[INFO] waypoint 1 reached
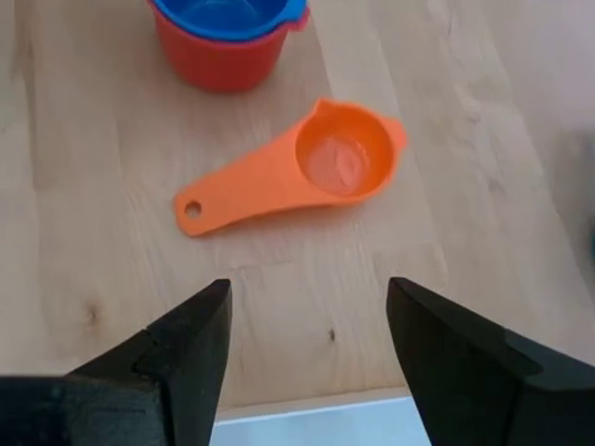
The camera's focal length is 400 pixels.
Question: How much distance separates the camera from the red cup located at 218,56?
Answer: 21.6 centimeters

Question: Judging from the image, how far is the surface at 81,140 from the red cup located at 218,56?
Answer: 9.6 centimeters

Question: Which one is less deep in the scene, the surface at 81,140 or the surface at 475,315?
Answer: The surface at 475,315

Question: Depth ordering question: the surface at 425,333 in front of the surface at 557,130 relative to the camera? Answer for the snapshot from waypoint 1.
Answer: Yes

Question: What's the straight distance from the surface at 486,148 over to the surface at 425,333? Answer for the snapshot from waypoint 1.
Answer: 23.7 centimeters

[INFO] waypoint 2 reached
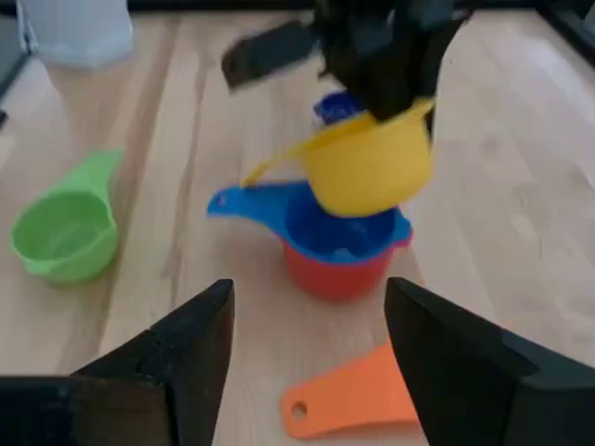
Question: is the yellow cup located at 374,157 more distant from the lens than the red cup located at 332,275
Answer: No

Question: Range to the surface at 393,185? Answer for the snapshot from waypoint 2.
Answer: 23.0 centimeters

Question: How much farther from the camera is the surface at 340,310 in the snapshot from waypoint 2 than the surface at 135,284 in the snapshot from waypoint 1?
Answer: 7.9 centimeters

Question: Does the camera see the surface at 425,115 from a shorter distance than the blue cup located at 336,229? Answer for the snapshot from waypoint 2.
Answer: Yes

